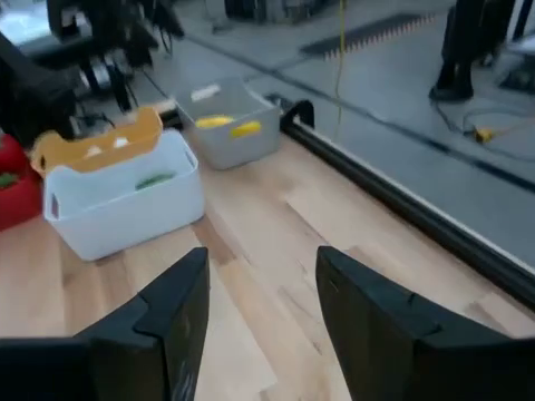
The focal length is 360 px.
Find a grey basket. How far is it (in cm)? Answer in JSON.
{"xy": [224, 140], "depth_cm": 55.1}
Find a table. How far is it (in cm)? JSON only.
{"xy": [260, 262], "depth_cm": 41.9}
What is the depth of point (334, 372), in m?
0.307
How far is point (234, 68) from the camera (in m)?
3.597
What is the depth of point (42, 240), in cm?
51.8
